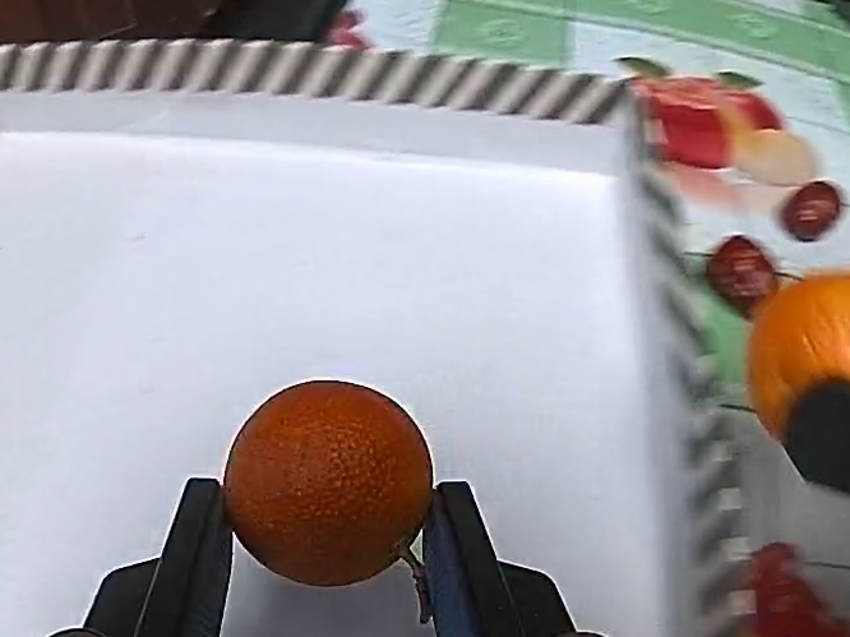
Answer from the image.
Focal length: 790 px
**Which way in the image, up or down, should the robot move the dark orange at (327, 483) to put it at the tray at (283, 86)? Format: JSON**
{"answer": "up"}

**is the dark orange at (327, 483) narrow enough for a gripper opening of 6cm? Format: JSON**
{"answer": true}

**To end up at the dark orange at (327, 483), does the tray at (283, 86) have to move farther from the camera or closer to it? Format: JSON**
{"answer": "closer"}

